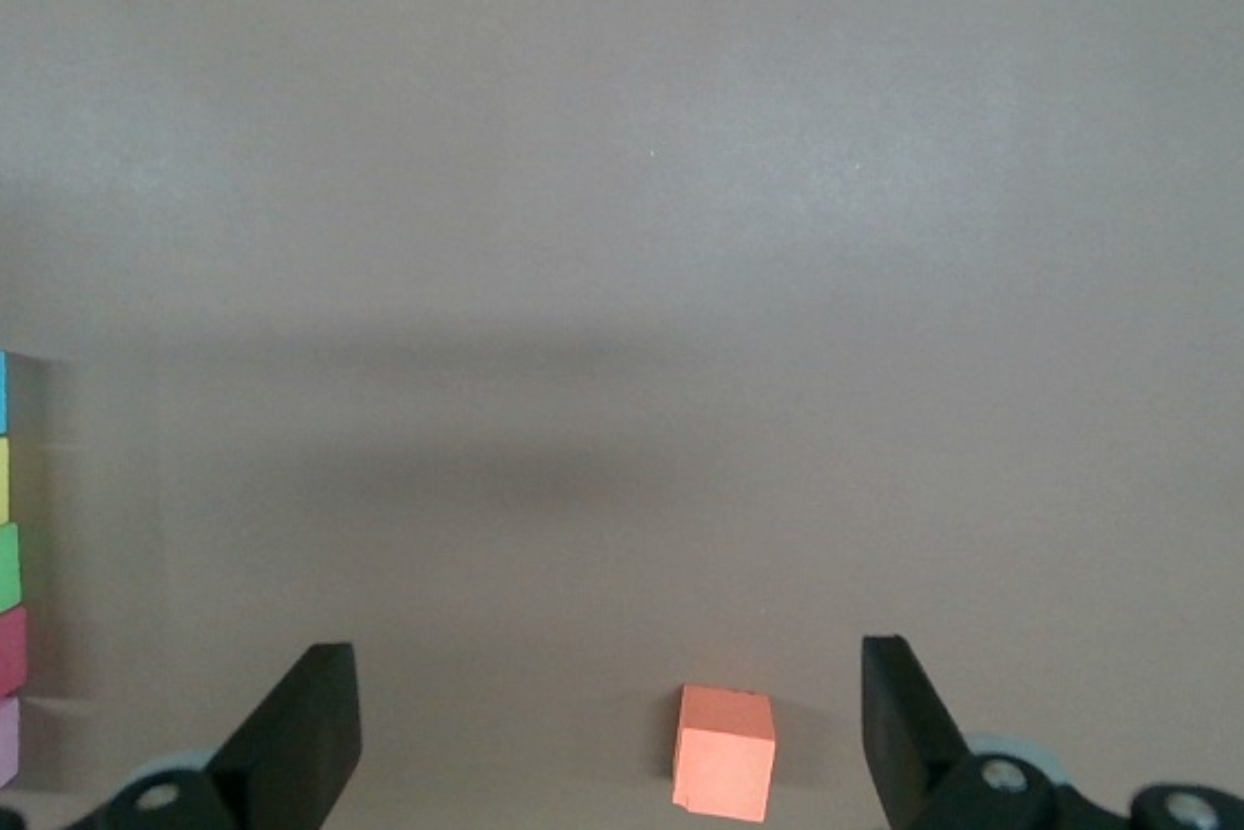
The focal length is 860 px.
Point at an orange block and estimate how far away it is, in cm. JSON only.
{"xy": [724, 749], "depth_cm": 56.1}
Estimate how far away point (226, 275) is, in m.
0.584
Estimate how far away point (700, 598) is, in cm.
60.6
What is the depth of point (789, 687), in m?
0.613
